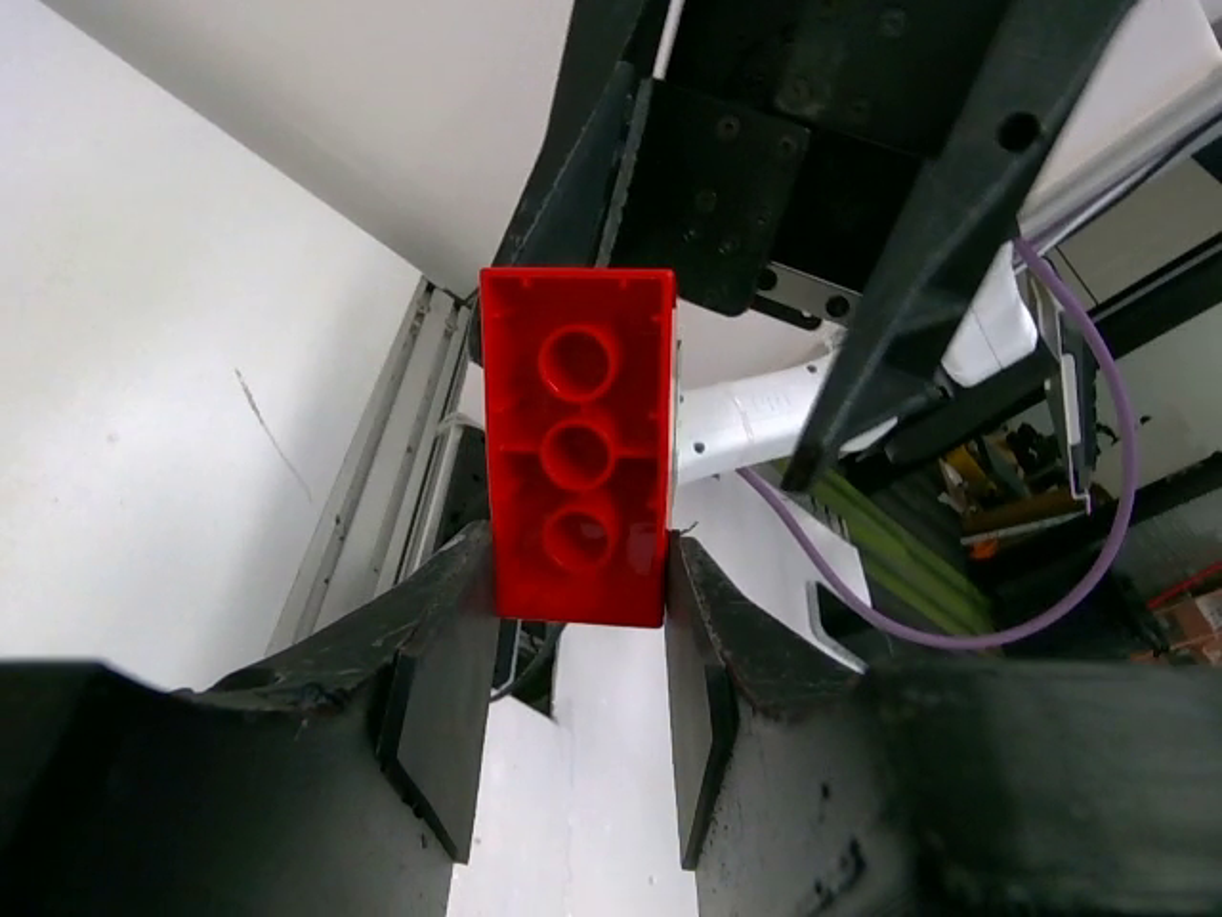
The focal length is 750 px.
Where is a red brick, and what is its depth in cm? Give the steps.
Pixel: (577, 440)
Endpoints: (577, 268), (577, 621)
Size in pixels = 621 - 268 = 353 px
True size ~ 6.3 cm
Depth = focal length * true size / size in pixels = 750 * 6.3 / 353 = 13.4 cm
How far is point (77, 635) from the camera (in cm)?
34.3
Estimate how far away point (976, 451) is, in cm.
434.9
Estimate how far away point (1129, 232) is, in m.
2.960
